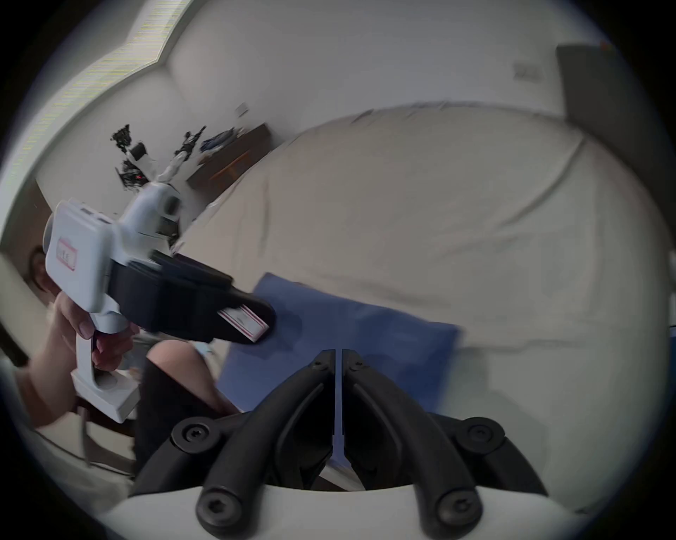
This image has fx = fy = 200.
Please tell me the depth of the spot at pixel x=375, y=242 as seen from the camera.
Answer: Around 26.5 cm
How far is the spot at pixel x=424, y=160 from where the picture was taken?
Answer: Around 36.6 cm
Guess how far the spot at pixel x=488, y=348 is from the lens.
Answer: Around 13.3 cm
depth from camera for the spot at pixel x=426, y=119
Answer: Around 59.2 cm
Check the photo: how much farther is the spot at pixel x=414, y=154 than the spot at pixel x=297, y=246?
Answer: Around 7.0 cm
